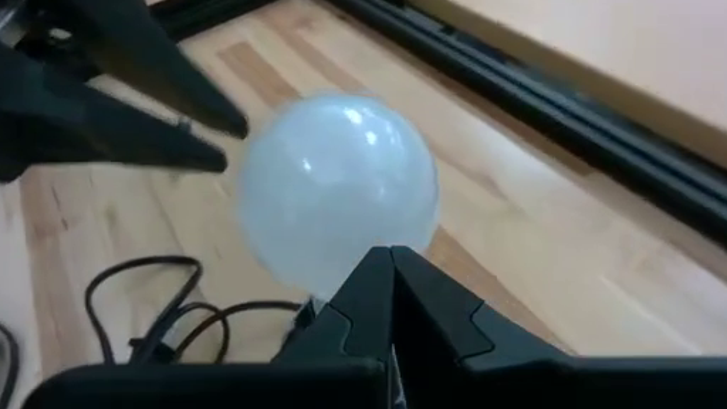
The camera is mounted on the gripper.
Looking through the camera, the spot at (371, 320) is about 7 cm away.
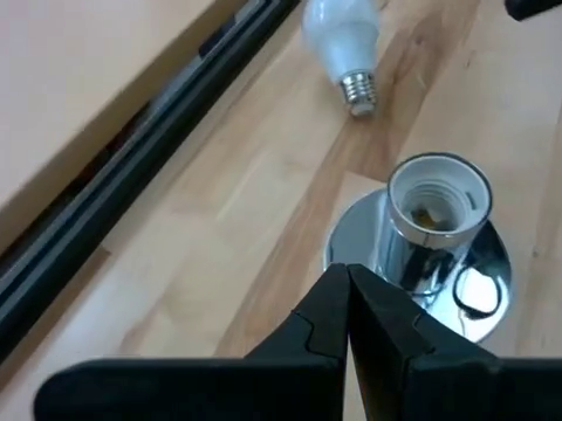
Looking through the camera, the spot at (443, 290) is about 18 cm away.
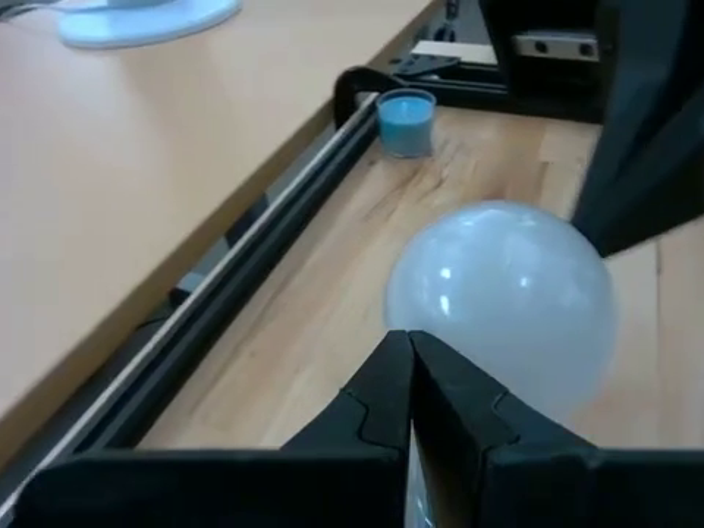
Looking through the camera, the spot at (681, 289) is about 28 cm away.
